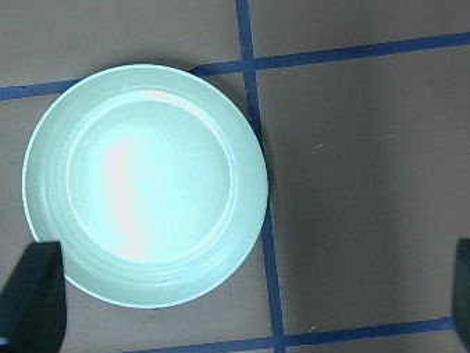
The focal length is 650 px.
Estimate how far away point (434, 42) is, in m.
0.526
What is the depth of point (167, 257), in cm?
53.7
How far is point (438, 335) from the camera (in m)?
0.548
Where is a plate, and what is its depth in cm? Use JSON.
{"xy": [146, 178], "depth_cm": 53.3}
